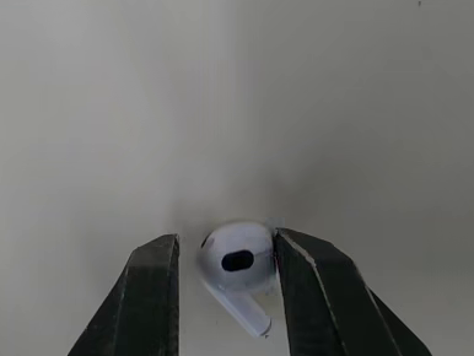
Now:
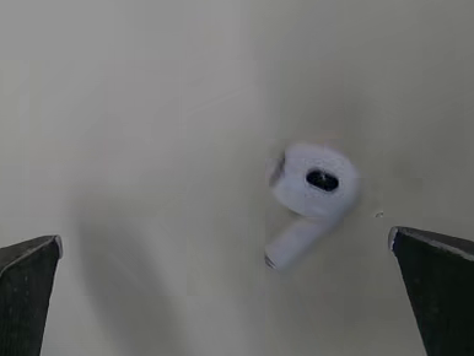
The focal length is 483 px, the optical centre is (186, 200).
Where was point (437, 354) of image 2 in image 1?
on the gripper
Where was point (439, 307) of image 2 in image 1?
on the gripper
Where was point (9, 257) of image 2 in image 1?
on the gripper
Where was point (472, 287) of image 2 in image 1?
on the gripper
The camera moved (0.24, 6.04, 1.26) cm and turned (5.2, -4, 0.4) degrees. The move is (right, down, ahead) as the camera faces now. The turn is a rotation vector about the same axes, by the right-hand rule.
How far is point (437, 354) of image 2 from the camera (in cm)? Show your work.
Same point in image 1: it moves with the camera, so can't triangulate
Depth by eye ≈ 8.3 cm
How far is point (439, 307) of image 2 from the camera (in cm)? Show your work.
Same point in image 1: it moves with the camera, so can't triangulate
Depth by eye ≈ 8.3 cm
